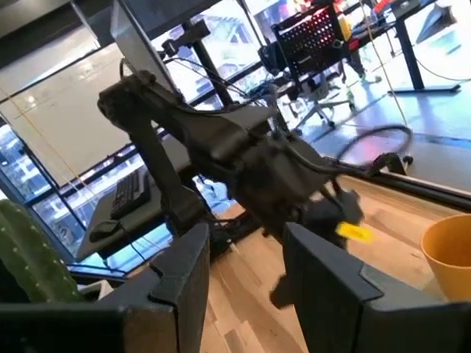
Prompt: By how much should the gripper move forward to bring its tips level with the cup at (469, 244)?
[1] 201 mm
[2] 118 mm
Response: 1

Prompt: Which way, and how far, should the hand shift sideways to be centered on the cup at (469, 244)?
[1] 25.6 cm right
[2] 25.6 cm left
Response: 1

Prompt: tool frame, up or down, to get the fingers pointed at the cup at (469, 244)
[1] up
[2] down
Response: 2

